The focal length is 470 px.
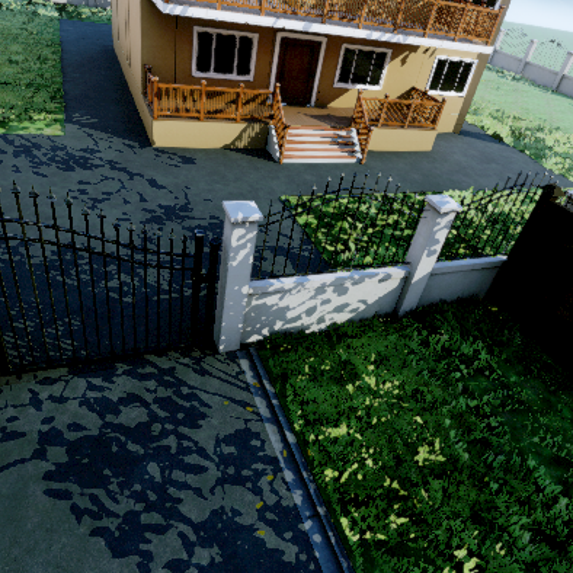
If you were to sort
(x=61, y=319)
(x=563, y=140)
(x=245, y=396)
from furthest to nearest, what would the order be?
(x=563, y=140) > (x=61, y=319) > (x=245, y=396)

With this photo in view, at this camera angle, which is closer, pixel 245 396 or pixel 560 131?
pixel 245 396

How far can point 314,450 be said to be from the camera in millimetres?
6142

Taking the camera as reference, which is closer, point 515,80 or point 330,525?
point 330,525

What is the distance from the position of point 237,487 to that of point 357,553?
1553mm

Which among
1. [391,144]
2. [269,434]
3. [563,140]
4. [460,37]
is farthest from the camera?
[563,140]

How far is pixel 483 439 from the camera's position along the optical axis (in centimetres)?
678

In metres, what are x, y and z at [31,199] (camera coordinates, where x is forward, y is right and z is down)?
(10.09, -5.53, -1.88)

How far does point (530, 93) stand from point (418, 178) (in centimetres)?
1905

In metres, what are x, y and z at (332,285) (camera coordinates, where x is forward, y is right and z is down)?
(7.64, 0.75, -0.02)

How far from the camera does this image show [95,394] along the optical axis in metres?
6.43

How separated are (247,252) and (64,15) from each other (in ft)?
85.5

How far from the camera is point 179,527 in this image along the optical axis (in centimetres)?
525

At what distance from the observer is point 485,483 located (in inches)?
241

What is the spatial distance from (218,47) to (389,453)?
1289cm

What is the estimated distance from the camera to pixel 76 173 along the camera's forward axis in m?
11.3

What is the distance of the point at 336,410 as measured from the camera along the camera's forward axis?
22.2 ft

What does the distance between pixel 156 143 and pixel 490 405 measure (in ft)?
35.9

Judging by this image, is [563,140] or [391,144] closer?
[391,144]

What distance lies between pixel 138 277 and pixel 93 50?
16.8 meters

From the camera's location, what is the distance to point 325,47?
1530 centimetres

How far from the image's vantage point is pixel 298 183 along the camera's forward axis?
13.0 metres

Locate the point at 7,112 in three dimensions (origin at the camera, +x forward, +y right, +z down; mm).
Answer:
(13603, -8167, -5106)
